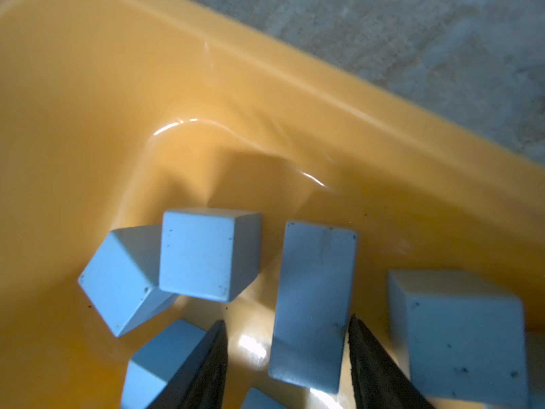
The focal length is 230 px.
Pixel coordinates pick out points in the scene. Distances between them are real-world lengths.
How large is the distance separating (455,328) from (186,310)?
0.375ft

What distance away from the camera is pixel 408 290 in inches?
2.78

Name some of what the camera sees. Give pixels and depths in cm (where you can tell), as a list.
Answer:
- long blue brick (315, 301)
- yellow bowl (56, 141): 10.1 cm

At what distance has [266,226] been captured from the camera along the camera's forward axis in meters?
0.108

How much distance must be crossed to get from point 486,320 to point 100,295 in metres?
0.134

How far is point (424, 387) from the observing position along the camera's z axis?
0.217 ft

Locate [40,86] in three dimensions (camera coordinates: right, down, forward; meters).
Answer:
(-0.084, -0.040, 0.087)

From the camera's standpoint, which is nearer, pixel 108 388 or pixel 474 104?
pixel 474 104

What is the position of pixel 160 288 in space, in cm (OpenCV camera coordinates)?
(-4.2, 2.9, 8.9)

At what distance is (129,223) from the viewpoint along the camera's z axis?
130 mm

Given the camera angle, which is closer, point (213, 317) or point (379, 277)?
point (379, 277)

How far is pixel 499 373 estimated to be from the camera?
0.061 meters

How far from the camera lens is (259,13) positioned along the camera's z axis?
4.37 inches

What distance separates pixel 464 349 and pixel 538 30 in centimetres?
11.3

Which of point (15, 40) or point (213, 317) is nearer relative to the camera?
point (15, 40)

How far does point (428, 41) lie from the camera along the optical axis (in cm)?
9.2

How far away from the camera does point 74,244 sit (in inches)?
5.08

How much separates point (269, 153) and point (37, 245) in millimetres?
118
